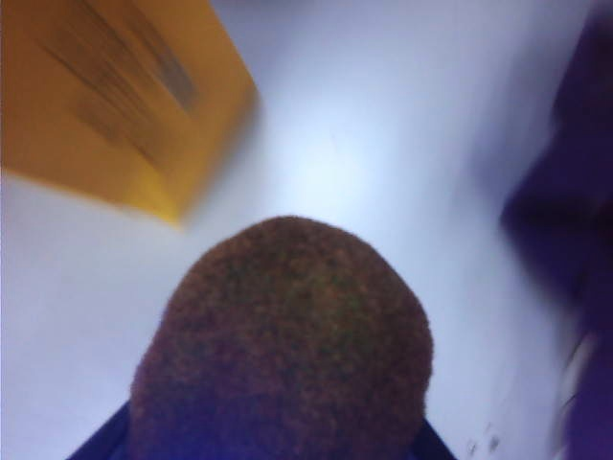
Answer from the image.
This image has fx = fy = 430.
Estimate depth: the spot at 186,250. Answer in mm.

Roughly 268 mm.

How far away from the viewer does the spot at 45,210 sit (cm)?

Roughly 28.3 cm.

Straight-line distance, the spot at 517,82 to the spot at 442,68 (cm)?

Roughly 4.3 cm.

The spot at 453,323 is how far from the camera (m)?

Roughly 0.243 m.

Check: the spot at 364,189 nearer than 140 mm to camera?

No.

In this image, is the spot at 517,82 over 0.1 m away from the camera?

Yes.

